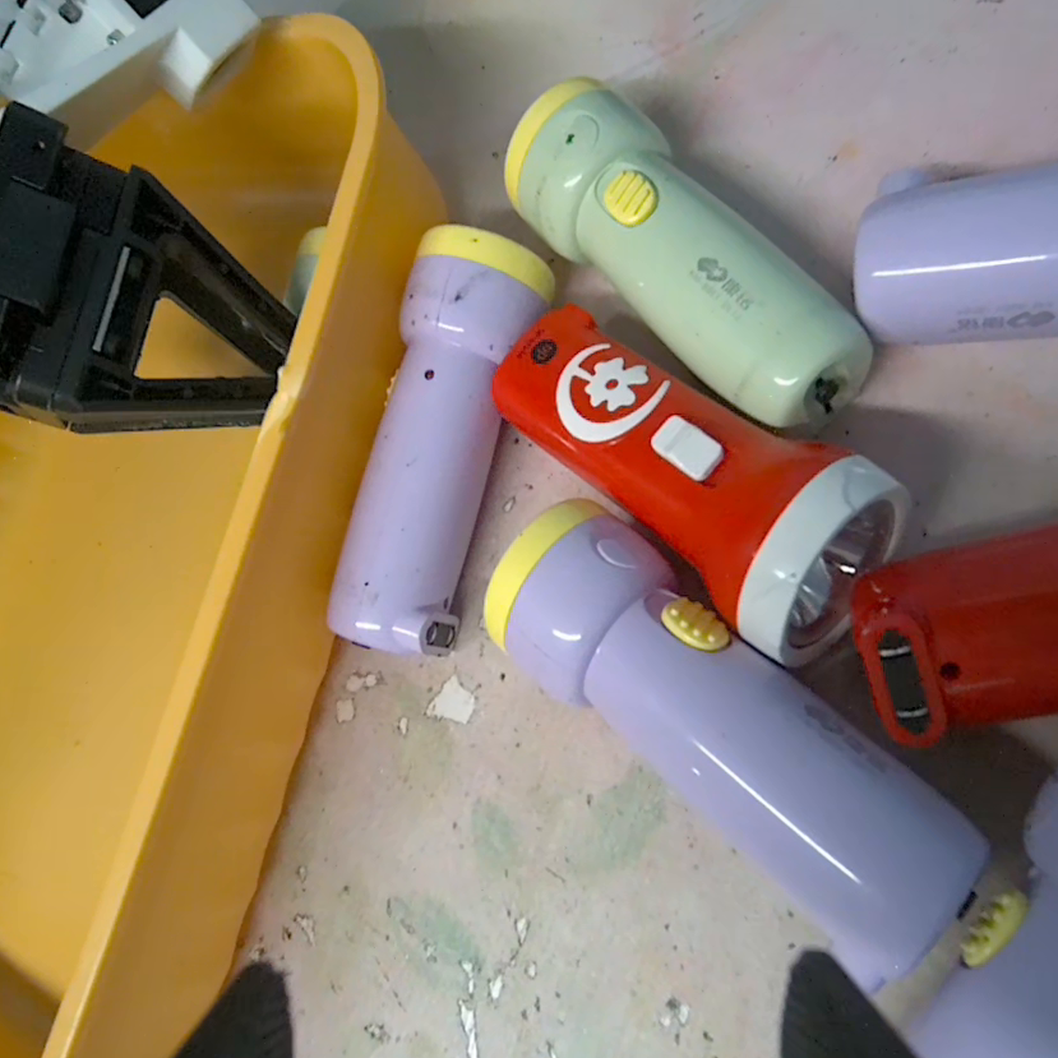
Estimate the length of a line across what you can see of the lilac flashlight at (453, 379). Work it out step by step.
Actual span ~ 12.0 cm
Edges: (378, 648), (495, 235)
Span in pixels = sqrt((495 - 378)**2 + (648 - 235)**2) = 429 px
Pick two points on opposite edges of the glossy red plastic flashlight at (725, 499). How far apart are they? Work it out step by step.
Actual span ~ 11.3 cm
Edges: (506, 360), (854, 581)
Span in pixels = sqrt((854 - 506)**2 + (581 - 360)**2) = 412 px
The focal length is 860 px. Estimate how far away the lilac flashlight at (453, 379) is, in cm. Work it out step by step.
Distance = focal length * actual span / span in pixels = 860 * 12.0 / 429 = 24.1 cm
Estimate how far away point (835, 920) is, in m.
0.174
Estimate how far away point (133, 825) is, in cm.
21.6
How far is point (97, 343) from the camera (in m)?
0.226
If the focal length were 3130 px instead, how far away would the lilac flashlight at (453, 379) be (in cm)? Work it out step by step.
Distance = focal length * actual span / span in pixels = 3130 * 12.0 / 429 = 87.6 cm
